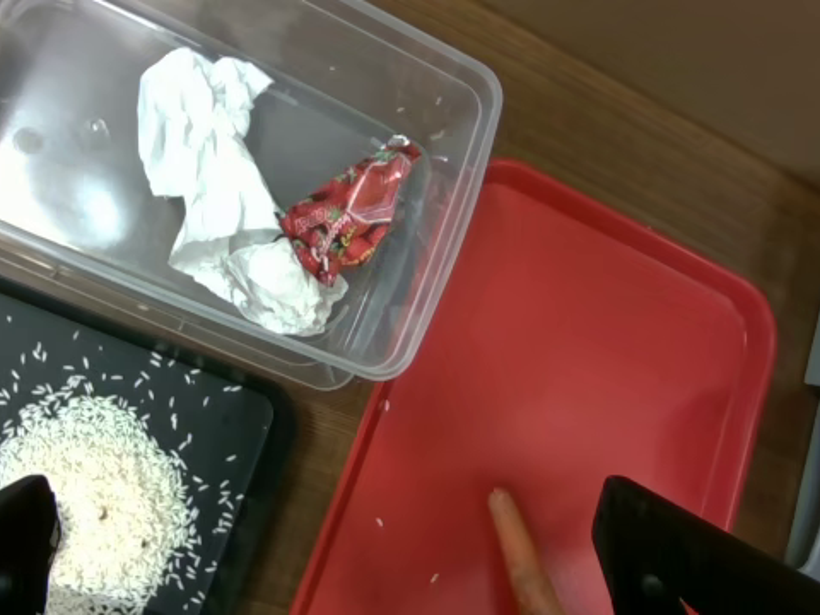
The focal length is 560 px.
The axial distance from the jaws to the white tissue at column 199, row 94 is 28.6 cm.
Distance from the fingertips to the red wrapper: 27.3 cm.
Centering the tool tip on the white tissue at column 199, row 94 calls for a sideways translation of 8.0 cm left.
Along where the gripper points, the separation between its tips and the red tray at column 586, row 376 is 28.0 cm.
Measured left/right from the fingertips, the red tray sits 19.2 cm right.
In image space, the end effector points at the white tissue at column 199, row 94 after moving up.
